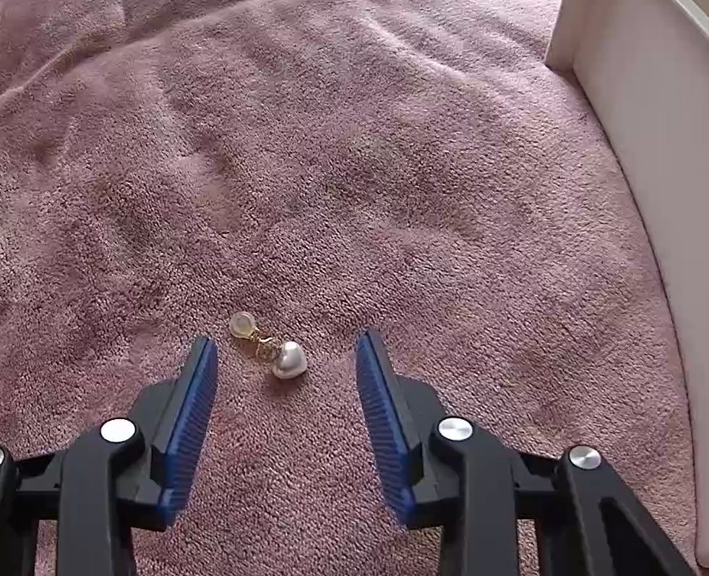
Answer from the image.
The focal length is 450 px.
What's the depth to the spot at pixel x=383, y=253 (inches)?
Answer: 7
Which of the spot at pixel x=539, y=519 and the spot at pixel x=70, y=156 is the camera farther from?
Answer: spot at pixel x=70, y=156
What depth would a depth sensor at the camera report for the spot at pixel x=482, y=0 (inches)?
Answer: 10
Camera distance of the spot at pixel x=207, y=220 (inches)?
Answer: 7
